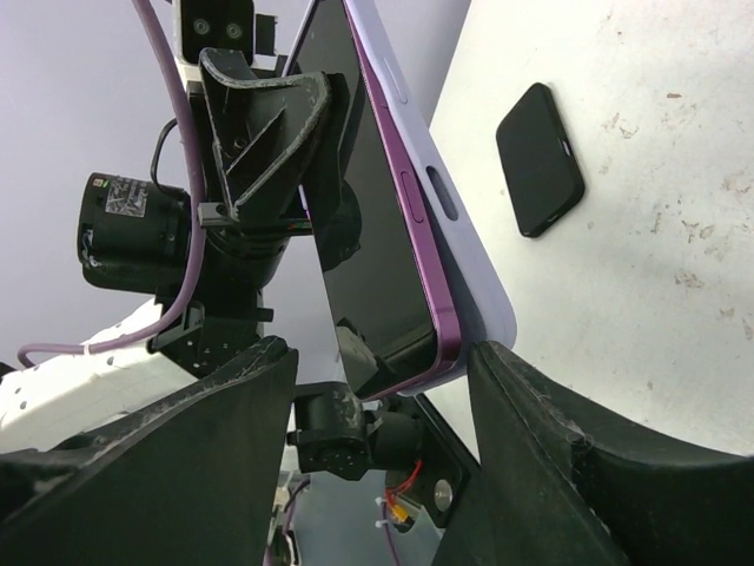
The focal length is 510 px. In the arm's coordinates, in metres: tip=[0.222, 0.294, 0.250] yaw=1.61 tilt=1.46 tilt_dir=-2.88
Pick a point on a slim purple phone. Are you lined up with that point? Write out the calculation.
Slim purple phone: at (395, 317)
Where the gripper would land if lowered vertically: (412, 350)
Offset right in the picture ≈ -0.006 m
Offset up in the picture ≈ 0.011 m
Picture right, in the arm's axes = (cos(yaw), sin(yaw)) = (cos(1.61), sin(1.61)) = (-0.039, 0.999)
Picture up, in the arm's axes = (-sin(yaw), cos(yaw)) = (-0.999, -0.039)
Move = offset right · picture right + offset up · picture up = -0.006 · (-0.039, 0.999) + 0.011 · (-0.999, -0.039) = (-0.011, -0.006) m
Goal = tip + move = (0.222, 0.294) + (-0.011, -0.006) = (0.211, 0.288) m
Length of the move = √((-0.011)² + (-0.006)²) = 0.013 m
Lined up (within 0.02 m)? 0.013 < 0.02, so yes
